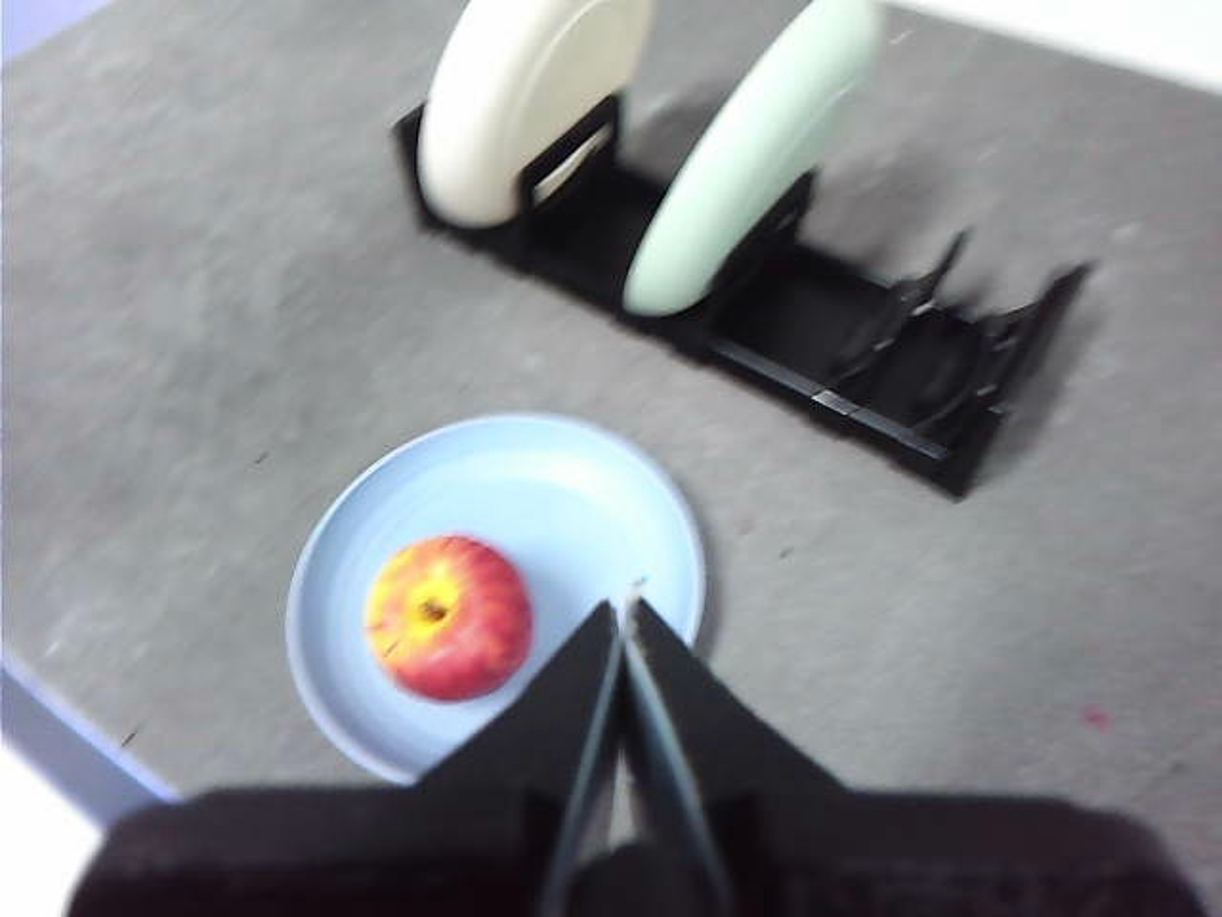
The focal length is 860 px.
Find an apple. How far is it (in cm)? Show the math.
Pixel: (447, 606)
Edges: (368, 645), (526, 592)
Span in pixels = sqrt((526 - 368)^2 + (645 - 592)^2) = 167 px
Physical span ≈ 6.9 cm
Depth = focal length * physical span / span in pixels = 860 * 6.9 / 167 = 35.5 cm
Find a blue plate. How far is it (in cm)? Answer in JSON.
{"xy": [566, 497], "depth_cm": 47.2}
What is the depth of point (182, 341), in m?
0.542
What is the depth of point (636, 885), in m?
0.092
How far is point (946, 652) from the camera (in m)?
0.415
